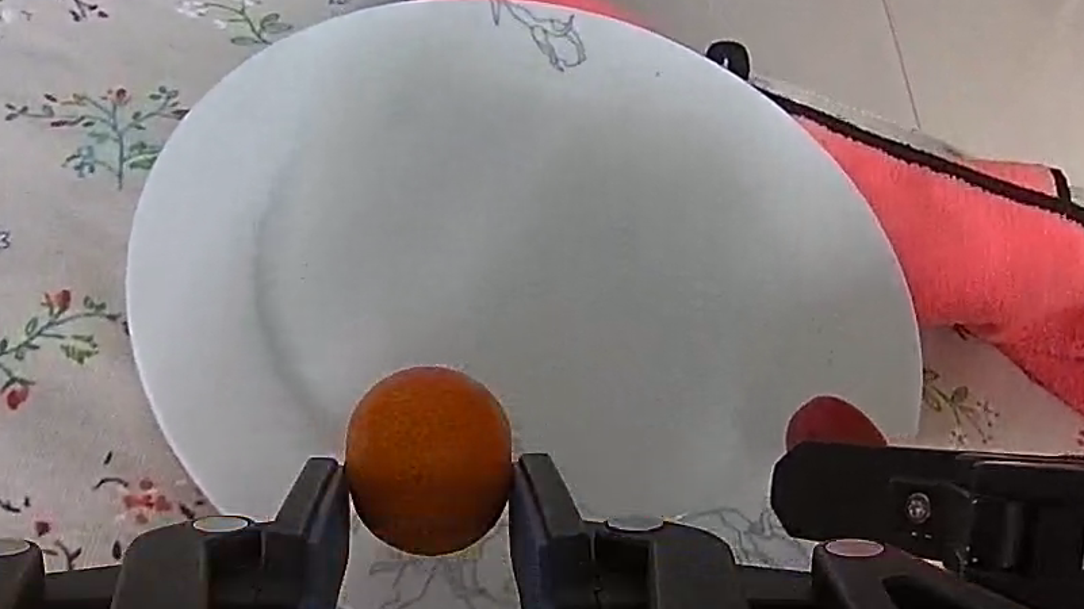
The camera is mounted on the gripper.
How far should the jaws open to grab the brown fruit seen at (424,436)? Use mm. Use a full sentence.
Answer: Edge to edge, the brown fruit seen at (424,436) spans 24 millimeters.
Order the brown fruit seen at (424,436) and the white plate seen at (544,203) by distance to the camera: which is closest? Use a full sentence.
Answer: Of the two, the brown fruit seen at (424,436) and the white plate seen at (544,203), the one nearest the camera is the brown fruit.
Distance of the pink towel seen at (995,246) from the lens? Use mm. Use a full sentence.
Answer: Looking through the camera, the pink towel seen at (995,246) is about 278 millimeters away.
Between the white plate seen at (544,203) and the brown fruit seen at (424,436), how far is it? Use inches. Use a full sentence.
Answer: The brown fruit seen at (424,436) and the white plate seen at (544,203) are 5.9 inches apart.
